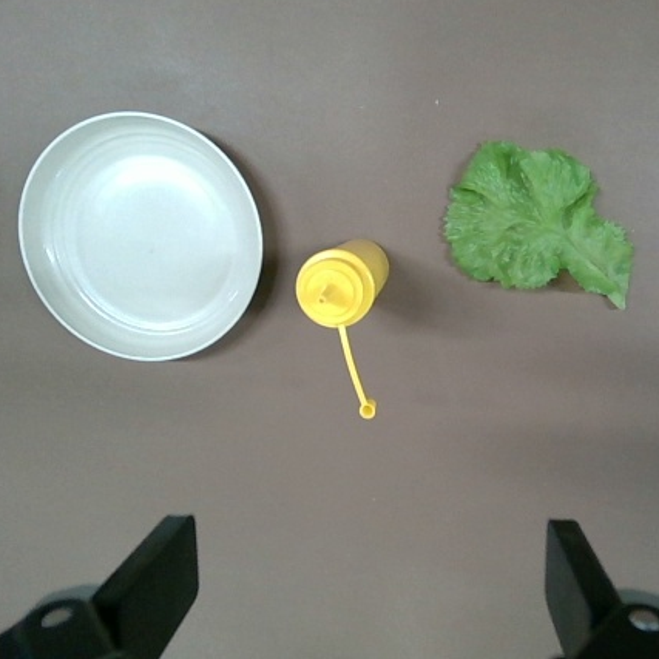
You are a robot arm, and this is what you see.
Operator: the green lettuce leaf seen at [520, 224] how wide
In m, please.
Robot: The green lettuce leaf seen at [520, 224]: about 0.143 metres.
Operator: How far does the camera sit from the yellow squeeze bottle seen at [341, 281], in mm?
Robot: Somewhere near 347 millimetres.
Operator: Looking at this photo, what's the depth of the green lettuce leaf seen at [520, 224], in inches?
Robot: 18.7 inches.
